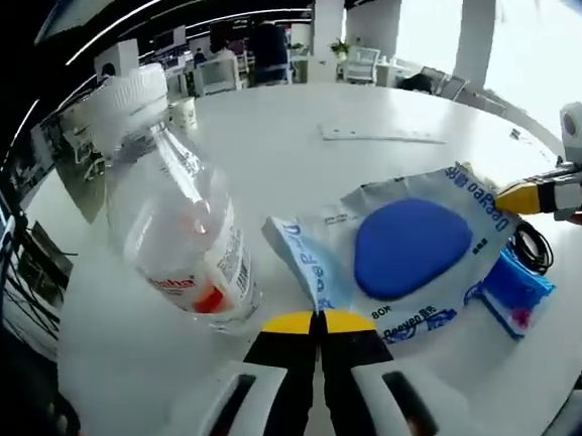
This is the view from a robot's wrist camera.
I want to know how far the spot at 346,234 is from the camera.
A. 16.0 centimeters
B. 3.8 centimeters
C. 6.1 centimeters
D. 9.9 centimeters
A

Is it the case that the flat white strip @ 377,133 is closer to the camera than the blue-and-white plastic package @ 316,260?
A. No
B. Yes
A

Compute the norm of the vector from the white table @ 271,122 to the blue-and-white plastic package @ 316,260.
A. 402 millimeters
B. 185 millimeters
A

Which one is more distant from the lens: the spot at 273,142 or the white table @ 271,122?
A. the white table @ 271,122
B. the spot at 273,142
A

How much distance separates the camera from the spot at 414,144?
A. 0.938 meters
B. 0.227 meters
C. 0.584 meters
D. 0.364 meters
D

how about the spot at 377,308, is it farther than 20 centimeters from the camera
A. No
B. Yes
A

